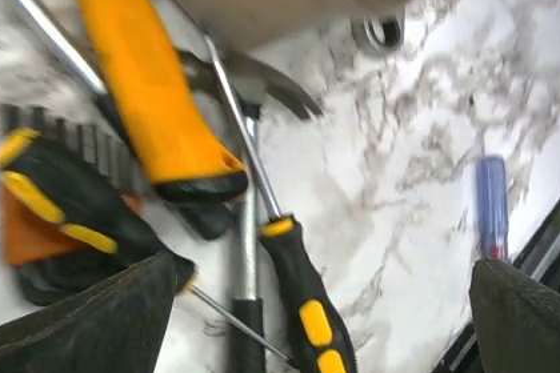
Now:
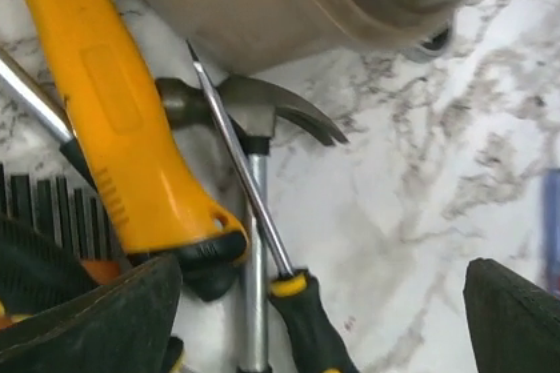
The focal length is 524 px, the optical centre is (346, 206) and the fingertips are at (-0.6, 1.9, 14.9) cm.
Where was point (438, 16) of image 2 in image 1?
out of view
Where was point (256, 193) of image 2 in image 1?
[251, 149]
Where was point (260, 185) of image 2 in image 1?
[254, 144]
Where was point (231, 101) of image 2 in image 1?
[232, 72]
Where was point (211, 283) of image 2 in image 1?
[212, 223]
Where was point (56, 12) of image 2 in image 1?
out of view
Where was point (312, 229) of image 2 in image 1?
[291, 189]
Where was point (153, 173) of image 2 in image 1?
[176, 120]
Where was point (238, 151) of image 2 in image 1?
[237, 113]
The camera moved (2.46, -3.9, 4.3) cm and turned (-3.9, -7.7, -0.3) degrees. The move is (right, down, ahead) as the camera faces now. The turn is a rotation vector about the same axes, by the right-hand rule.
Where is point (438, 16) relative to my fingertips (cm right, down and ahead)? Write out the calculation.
In image 1: out of view, so can't triangulate
Depth ≈ 12.9 cm
Right of the camera = (x - centre x) · depth / focal length = (438 - 346) · 12.9 / 524 = 2.3 cm
Down from the camera = (y - centre y) · depth / focal length = (16 - 206) · 12.9 / 524 = -4.7 cm
Offset = (right, down, depth) - fingertips = (2.3, -4.7, 12.9) - (-0.6, 1.9, 14.9) = (2.9, -6.6, -2.0) cm
Between the fingers? no
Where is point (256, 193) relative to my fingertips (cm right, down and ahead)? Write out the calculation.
In image 1: (251, 149)
Lens distortion: small
Without the rotation = (251, 149) rotated by (3.9, 7.7, 0.3) degrees = (322, 113)
Disparity in y = 113 - 193 = -80 px
Pixels from centre = 113 - 206 = -93 px
Depth = (focal length · move down - pixels from centre · move ahead) / disparity = (524 · (-3.9) - (-93) · 4.3) / (-80) = (-2043.6 - (-399.9)) / (-80) = -1643.7 / (-80) = 20.5 cm
Right of the camera = (x - centre x) · depth / focal length = (256 - 346) · 20.5 / 524 = -3.5 cm
Down from the camera = (y - centre y) · depth / focal length = (193 - 206) · 20.5 / 524 = -0.5 cm
Offset = (right, down, depth) - fingertips = (-3.5, -0.5, 20.5) - (-0.6, 1.9, 14.9) = (-2.9, -2.4, 5.6) cm
Between the fingers? no
